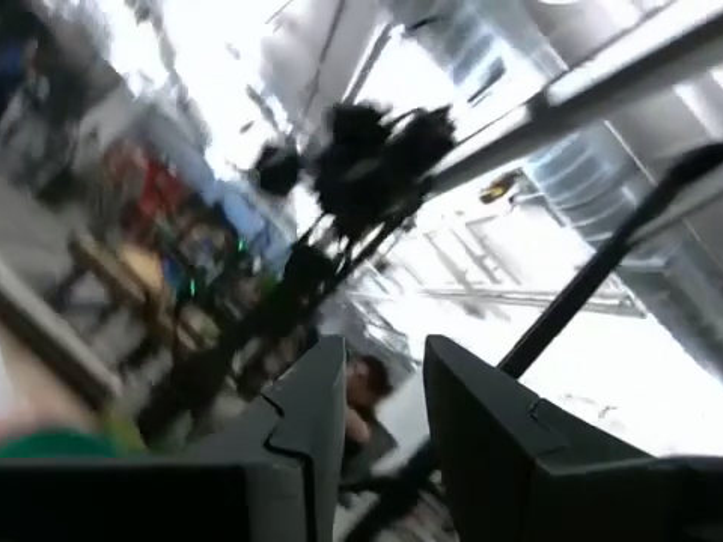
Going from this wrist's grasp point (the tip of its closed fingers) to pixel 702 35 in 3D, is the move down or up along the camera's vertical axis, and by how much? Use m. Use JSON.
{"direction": "up", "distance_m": 0.708}

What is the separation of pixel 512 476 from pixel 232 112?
4.415 meters

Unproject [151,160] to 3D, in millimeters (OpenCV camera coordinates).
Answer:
(-1763, -927, 4036)

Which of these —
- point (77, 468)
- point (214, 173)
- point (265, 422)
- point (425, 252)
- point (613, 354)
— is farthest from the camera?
point (425, 252)

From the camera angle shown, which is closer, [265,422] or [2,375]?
[265,422]

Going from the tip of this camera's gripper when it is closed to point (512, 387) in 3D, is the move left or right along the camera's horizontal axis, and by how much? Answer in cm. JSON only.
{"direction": "right", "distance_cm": 1.7}

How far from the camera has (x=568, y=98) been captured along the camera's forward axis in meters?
1.928

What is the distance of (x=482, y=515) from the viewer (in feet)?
0.244

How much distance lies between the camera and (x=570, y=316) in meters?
0.835

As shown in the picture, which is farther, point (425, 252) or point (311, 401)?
point (425, 252)

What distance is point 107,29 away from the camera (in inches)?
154.79

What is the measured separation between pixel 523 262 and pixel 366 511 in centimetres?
356.0

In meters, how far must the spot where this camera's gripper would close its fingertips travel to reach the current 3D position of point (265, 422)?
0.048

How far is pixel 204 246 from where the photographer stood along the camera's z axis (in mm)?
3935

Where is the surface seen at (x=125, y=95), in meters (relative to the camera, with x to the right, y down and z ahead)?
(-1.975, -1.469, 4.018)

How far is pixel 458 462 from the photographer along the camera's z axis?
84 millimetres

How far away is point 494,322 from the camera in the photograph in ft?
14.809

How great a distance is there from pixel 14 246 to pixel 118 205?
2.937ft

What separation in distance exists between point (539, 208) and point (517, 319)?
1065mm

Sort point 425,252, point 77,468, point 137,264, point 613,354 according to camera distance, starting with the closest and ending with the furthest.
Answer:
point 77,468
point 137,264
point 613,354
point 425,252

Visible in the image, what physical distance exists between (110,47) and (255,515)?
4.811 meters

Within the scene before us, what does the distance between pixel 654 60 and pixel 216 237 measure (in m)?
3.213

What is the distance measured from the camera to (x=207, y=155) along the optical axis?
4086 millimetres

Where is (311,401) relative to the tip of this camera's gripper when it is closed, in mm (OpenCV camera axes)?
(-15, -1, -37)

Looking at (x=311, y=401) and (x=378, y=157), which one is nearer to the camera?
(x=311, y=401)

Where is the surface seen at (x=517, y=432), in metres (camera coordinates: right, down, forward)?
(0.020, 0.021, 0.064)

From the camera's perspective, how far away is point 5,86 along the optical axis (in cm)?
389.0
